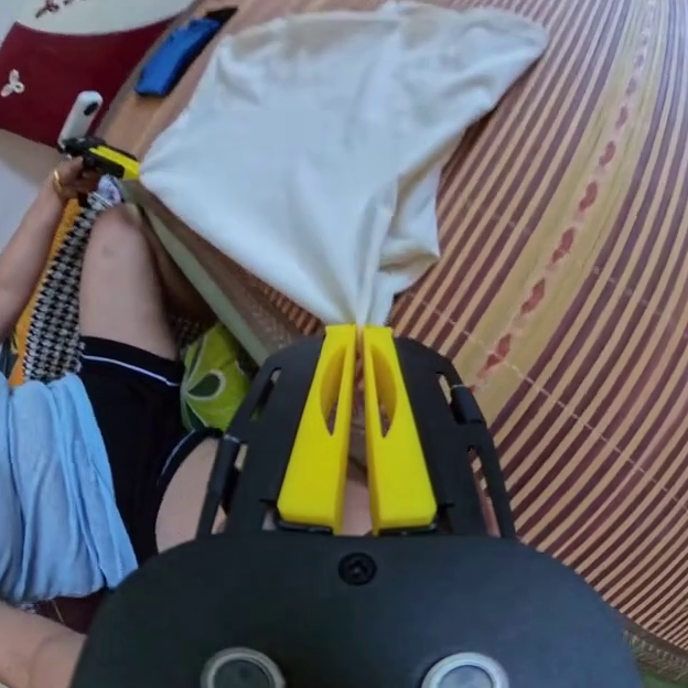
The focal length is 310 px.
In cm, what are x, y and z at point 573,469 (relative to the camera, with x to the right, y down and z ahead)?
(16.3, 9.2, 17.8)

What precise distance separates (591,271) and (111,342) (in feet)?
2.386

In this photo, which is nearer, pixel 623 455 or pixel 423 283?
pixel 623 455

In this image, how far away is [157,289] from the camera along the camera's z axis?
25.36 inches

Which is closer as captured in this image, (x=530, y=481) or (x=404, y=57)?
(x=530, y=481)

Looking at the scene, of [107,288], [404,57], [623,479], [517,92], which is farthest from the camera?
[107,288]

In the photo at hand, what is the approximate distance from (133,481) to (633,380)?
2.008 feet

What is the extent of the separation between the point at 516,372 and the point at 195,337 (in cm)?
69.7

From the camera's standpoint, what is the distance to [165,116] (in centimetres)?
60.6

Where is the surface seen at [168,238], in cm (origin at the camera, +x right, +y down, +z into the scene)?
(-35.4, -20.6, 55.0)

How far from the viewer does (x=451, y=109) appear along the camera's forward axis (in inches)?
9.31

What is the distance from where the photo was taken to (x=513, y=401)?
20.8cm

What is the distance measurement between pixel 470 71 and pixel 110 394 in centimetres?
69.1

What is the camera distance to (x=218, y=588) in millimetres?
43

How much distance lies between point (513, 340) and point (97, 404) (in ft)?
1.973

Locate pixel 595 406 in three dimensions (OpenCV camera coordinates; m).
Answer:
(0.176, 0.046, 0.174)

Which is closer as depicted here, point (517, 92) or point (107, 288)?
point (517, 92)

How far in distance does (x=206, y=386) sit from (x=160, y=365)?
0.107 metres

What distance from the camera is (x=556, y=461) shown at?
0.186m

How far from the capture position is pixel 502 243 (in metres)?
0.221

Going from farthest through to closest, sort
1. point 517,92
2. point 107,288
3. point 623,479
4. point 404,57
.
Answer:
point 107,288 → point 404,57 → point 517,92 → point 623,479

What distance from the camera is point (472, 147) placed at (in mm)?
237

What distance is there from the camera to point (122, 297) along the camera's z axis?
563 mm
